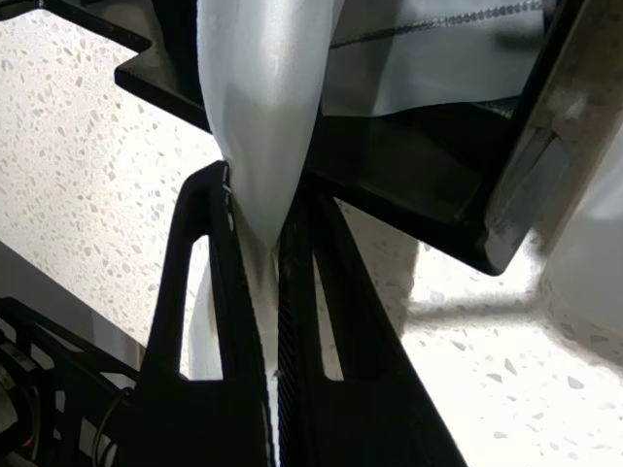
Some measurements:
What's the depth of the packet located at x=279, y=31 in this frame?

Looks like 9.6 centimeters.

The drawer located at x=410, y=177 vs the point at x=84, y=361, which is nearer the lens?

The closer one is the drawer located at x=410, y=177.

is the camera less than 9 centimeters away from the point at x=497, y=442

no

What is the direct line distance between the drawer located at x=410, y=177 and the packet located at x=279, y=31?

Somewhere around 3.9 centimeters.

How far from the camera would you say the point at x=605, y=130 is?

It's roughly 14.7 centimeters from the lens.

Estimate the real-world distance between the point at x=114, y=410 and the point at x=114, y=126.

I get 31.0 centimeters.

For the log: distance between the point at x=605, y=130 and the point at x=566, y=410?

About 8.4 centimeters apart.

Compute the depth of the point at x=566, y=410 in camera coordinates.

Depth: 19.1 centimeters.

